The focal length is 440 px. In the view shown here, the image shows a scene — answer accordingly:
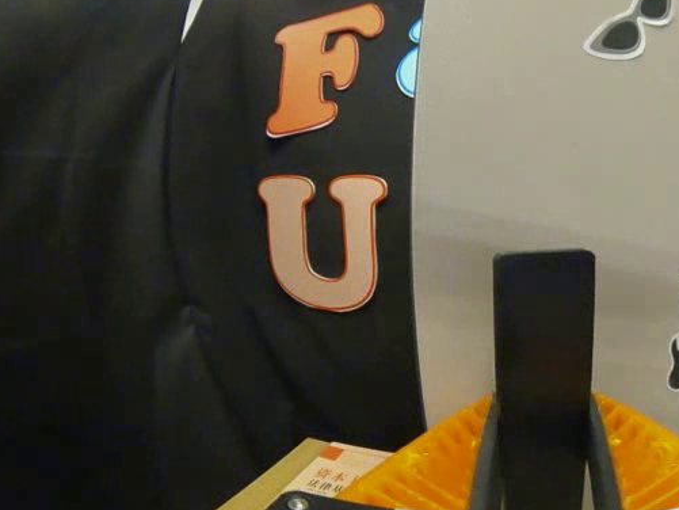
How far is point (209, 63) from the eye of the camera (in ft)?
3.331

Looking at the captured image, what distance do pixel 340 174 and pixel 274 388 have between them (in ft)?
1.848

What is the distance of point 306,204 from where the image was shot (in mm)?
899

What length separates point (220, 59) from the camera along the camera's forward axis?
1.001m

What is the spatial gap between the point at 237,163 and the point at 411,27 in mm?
492

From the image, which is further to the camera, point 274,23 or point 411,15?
point 274,23

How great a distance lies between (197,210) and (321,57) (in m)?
0.477

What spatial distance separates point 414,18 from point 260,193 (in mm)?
512

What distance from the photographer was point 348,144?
2.760ft

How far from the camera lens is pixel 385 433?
88.6 centimetres

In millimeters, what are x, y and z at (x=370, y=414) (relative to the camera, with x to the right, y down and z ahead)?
(36, 379, 893)

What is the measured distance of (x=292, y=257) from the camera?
0.929 m

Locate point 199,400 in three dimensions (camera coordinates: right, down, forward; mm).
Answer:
(-373, 384, 985)

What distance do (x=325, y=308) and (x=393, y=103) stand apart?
1.542ft

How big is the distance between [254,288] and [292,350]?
6.67 inches

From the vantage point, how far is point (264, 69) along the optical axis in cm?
93.9

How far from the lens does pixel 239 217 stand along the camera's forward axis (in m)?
0.983

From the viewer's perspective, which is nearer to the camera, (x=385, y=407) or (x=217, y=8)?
(x=385, y=407)

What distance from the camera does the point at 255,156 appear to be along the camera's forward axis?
0.954m

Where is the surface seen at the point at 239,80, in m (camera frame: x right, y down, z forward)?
(-0.276, -0.439, 0.973)
